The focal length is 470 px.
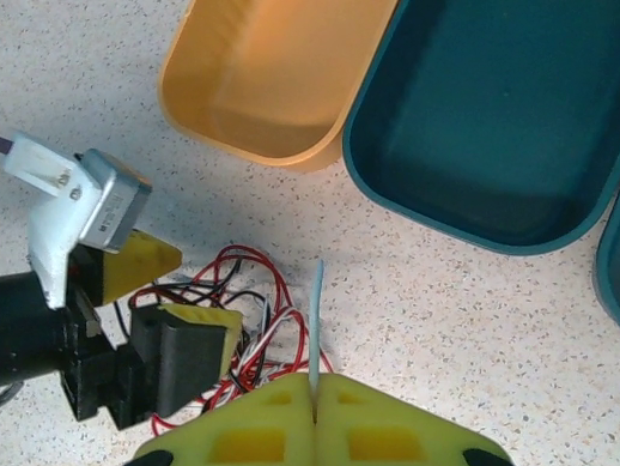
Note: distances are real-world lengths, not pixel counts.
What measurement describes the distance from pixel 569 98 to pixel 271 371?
11.85 inches

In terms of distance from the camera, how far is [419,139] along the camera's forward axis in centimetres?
36.1

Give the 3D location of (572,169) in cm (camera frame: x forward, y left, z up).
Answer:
(32.2, -18.2, 4.4)

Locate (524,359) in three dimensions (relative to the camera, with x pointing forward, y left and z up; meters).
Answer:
(0.319, -0.146, -0.086)

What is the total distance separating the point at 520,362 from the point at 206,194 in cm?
28.2

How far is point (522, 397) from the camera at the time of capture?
316 millimetres

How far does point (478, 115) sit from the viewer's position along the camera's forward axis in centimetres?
35.0

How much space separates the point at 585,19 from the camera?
33.5cm

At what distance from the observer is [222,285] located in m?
0.392

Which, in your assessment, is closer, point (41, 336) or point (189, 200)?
point (41, 336)

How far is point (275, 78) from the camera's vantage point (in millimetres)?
409

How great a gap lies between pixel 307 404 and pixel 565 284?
297 mm

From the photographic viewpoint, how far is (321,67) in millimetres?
397

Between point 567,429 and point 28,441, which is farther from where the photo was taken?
point 28,441

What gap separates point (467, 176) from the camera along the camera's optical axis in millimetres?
346

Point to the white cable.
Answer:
(315, 316)

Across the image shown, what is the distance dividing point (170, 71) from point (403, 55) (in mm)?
183

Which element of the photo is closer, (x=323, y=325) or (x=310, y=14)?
(x=323, y=325)
